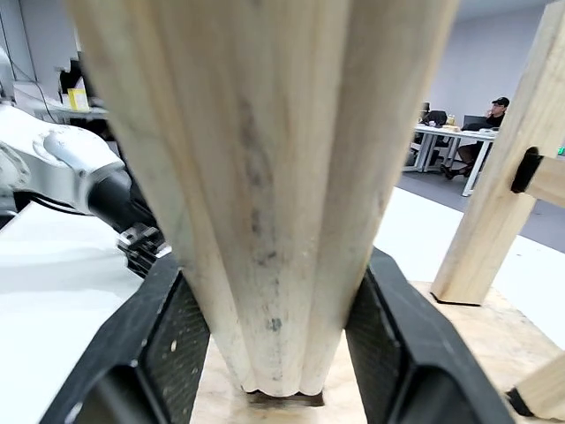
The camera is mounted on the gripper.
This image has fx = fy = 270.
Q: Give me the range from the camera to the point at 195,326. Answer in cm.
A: 7
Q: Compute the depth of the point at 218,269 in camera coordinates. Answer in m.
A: 0.06
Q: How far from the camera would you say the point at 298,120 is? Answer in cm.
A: 4
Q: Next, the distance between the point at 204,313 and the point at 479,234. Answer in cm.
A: 23
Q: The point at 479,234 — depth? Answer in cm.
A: 21
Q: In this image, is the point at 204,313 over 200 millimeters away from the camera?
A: no
